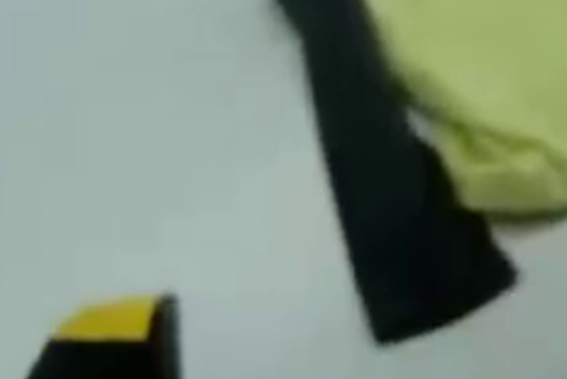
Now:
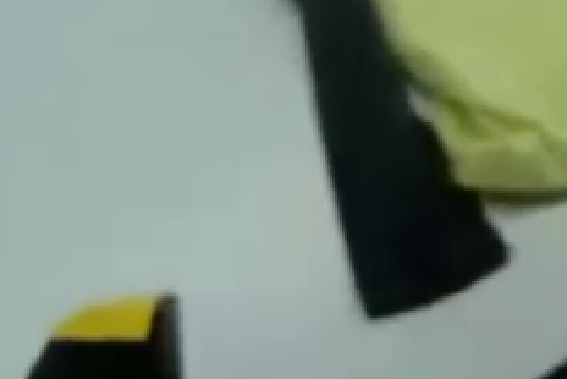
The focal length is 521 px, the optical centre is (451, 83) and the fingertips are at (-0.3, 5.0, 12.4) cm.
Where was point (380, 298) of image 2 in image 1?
[388, 324]
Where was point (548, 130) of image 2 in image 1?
[552, 148]
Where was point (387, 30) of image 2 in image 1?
[384, 51]
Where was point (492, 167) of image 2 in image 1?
[496, 189]
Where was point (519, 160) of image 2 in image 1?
[523, 180]
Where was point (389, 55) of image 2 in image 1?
[388, 76]
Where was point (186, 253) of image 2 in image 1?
[187, 263]
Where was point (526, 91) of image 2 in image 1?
[527, 108]
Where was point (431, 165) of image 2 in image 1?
[435, 188]
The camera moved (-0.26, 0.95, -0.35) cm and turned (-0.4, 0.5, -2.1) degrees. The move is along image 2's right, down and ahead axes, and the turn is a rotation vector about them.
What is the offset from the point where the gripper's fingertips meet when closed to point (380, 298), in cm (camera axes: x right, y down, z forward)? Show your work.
In image 1: (388, 324)
Lens distortion: too large to triangulate
Depth by eye ~ 24.3 cm
Right of the camera ~ -3.5 cm
Down from the camera ~ 10.8 cm
Offset = (right, down, depth) - fingertips = (-3.5, 10.8, 24.3) - (-0.3, 5.0, 12.4) = (-3.2, 5.8, 11.9) cm
Is that point where the fingertips would close? no
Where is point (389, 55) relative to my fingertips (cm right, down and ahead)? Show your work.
In image 1: (388, 76)
Lens distortion: small
With the camera's turn undone = (388, 76) rotated by (0.4, -0.5, 2.1) degrees = (384, 70)
Parallax in y = 70 - 55 = 15 px
Pixels from centre = 70 - 83 = -13 px
Depth = (focal length * move down - pixels from centre * move ahead) / parallax = (521 * 0.95 - (-13) * (-0.35)) / 15 = (494.95 - 4.55) / 15 = 490.4 / 15 = 32.7 cm
Right of the camera = (x - centre x) * depth / focal length = (389 - 451) * 32.7 / 521 = -3.9 cm
Down from the camera = (y - centre y) * depth / focal length = (55 - 83) * 32.7 / 521 = -1.8 cm
Offset = (right, down, depth) - fingertips = (-3.9, -1.8, 32.7) - (-0.3, 5.0, 12.4) = (-3.6, -6.8, 20.3) cm
Is that point where the fingertips would close? no
